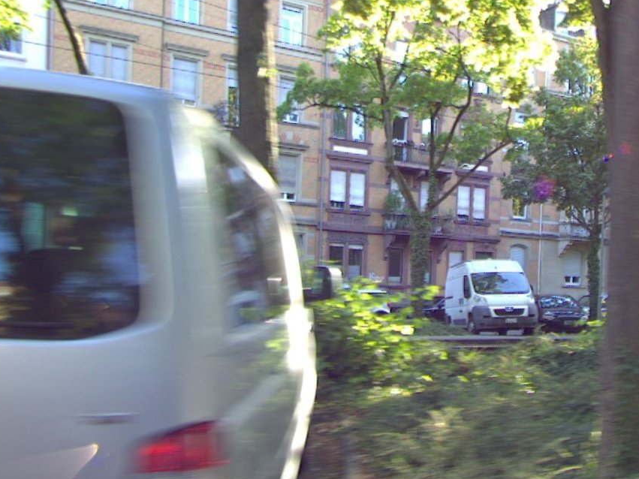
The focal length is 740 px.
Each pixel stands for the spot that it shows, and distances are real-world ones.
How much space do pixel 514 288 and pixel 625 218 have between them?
19.3 meters

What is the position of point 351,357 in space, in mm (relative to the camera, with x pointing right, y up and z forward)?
(345, -1198, 7709)

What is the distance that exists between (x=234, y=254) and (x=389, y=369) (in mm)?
6054

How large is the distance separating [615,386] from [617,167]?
3.54 ft

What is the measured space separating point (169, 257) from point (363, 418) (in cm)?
463

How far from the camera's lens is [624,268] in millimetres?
3740

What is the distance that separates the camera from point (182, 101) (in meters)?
2.03

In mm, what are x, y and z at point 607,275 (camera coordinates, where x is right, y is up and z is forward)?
(1494, -179, 3767)

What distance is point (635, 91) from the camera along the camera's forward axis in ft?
12.3

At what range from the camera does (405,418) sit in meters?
5.73

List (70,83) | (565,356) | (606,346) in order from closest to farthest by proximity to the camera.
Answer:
(70,83)
(606,346)
(565,356)

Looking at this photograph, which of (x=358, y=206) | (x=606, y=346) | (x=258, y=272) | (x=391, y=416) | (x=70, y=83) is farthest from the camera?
(x=358, y=206)

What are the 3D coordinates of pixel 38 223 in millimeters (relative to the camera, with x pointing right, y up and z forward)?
(-635, 33, 1720)

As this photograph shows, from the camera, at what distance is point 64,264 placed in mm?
1652

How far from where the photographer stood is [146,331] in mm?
1633

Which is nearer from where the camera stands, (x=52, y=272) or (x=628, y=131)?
(x=52, y=272)

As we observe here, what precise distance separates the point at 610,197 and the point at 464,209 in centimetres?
3866

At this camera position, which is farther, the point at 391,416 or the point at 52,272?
the point at 391,416

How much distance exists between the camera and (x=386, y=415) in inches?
230

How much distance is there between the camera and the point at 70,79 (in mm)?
1826

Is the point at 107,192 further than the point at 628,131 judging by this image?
No

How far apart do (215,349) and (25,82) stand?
2.46 ft

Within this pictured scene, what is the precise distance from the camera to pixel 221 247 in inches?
86.6
